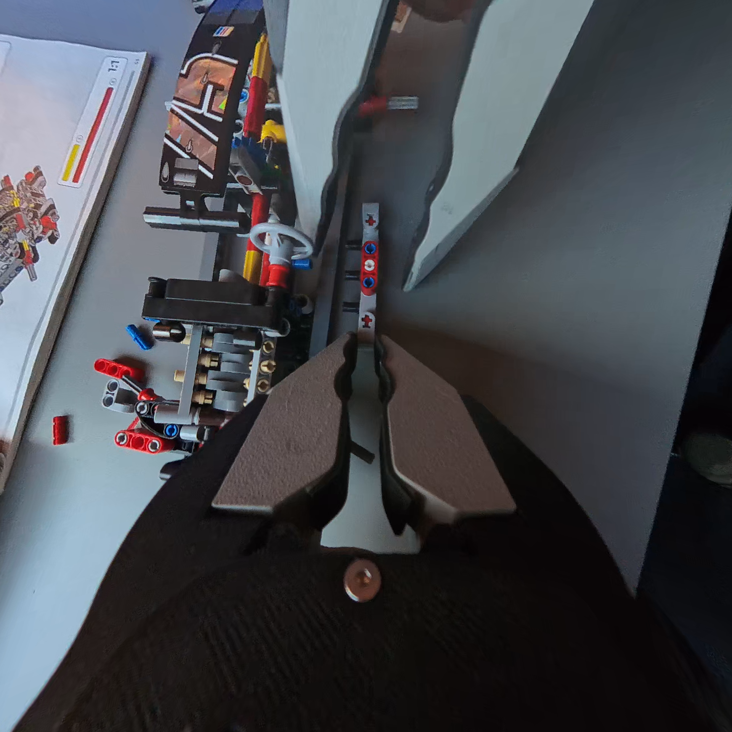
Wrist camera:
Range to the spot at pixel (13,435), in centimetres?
About 16.9 centimetres
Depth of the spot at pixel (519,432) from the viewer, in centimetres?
About 14.3 centimetres
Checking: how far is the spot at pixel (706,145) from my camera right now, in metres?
About 0.146 metres
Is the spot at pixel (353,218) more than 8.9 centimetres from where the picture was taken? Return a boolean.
True
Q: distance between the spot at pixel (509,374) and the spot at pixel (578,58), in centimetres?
About 10.8 centimetres
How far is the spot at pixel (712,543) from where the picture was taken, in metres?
About 0.167 metres
